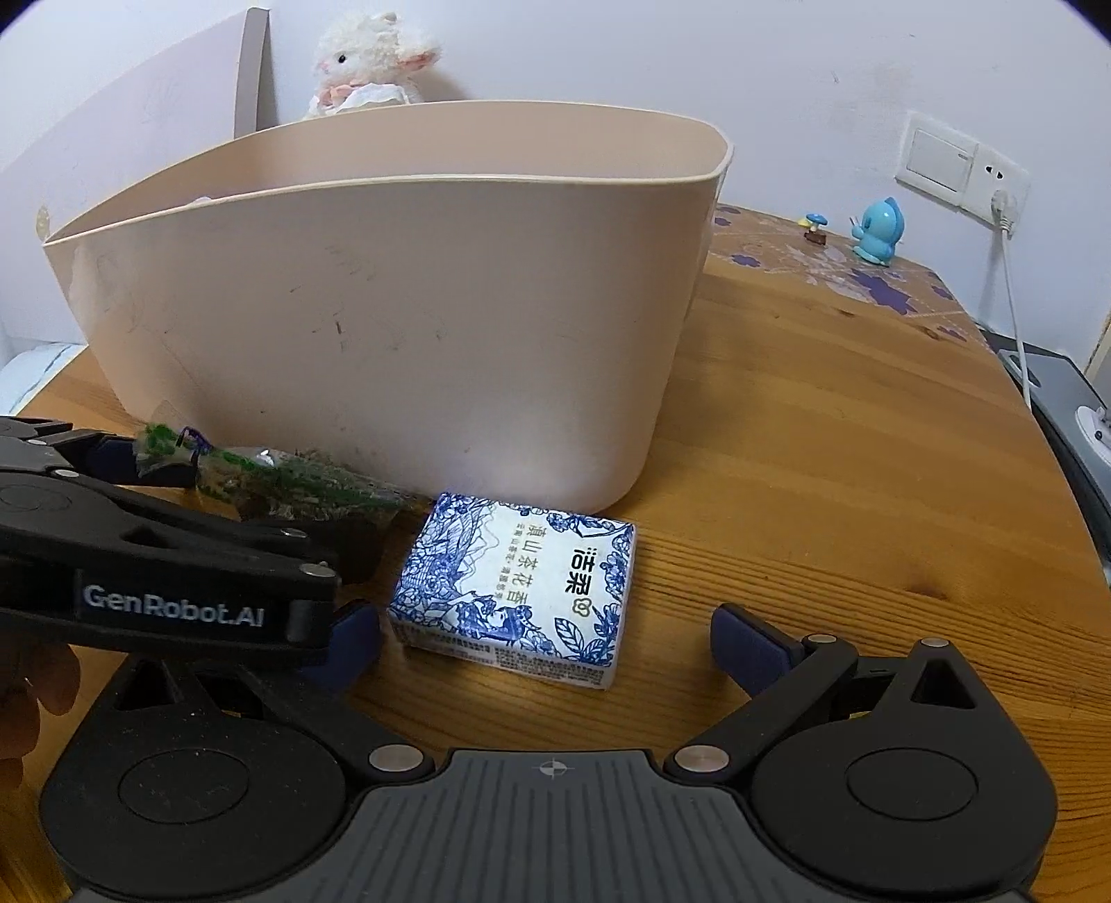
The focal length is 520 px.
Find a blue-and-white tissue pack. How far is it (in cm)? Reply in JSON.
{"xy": [516, 591], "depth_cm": 13.0}
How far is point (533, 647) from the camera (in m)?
0.122
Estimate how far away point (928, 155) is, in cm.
34.1
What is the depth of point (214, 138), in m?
0.439
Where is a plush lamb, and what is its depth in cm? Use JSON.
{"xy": [371, 65], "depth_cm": 35.3}
